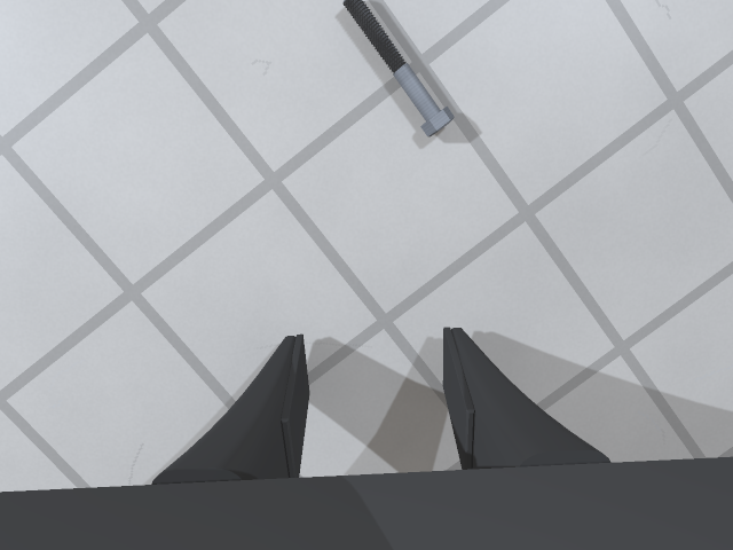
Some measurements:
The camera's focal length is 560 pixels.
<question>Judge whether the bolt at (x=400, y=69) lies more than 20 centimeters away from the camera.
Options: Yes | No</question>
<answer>No</answer>
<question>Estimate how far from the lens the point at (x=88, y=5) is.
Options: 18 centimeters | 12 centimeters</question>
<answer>12 centimeters</answer>
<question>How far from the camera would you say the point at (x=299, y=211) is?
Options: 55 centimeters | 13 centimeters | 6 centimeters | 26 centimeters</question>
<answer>13 centimeters</answer>
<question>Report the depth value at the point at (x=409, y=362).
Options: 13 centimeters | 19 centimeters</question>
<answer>13 centimeters</answer>
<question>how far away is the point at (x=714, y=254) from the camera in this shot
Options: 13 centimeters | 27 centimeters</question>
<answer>13 centimeters</answer>
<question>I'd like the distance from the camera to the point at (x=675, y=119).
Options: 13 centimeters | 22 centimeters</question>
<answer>13 centimeters</answer>
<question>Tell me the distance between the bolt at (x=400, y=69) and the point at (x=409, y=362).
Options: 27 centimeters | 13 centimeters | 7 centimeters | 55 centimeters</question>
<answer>7 centimeters</answer>
